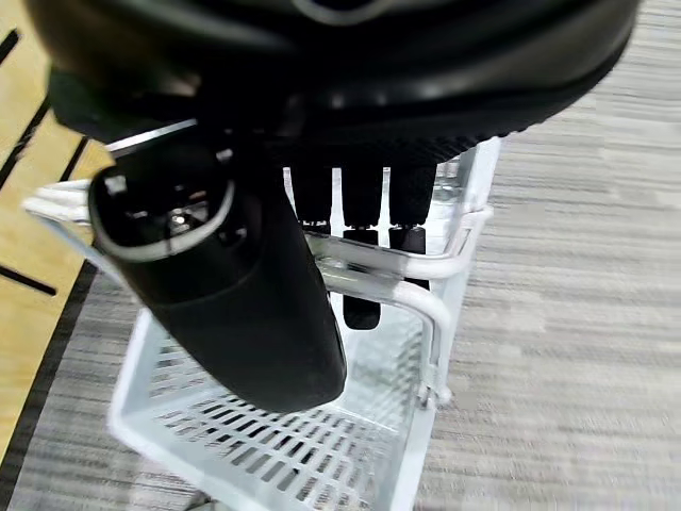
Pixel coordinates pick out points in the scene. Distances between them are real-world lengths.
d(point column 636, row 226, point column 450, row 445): 60.7 cm
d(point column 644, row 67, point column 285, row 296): 128.9 cm
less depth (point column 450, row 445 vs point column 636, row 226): Point column 450, row 445
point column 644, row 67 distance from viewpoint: 86.2 cm
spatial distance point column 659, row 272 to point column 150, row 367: 88.5 cm
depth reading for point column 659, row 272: 63.6 cm
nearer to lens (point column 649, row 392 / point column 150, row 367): Point column 150, row 367
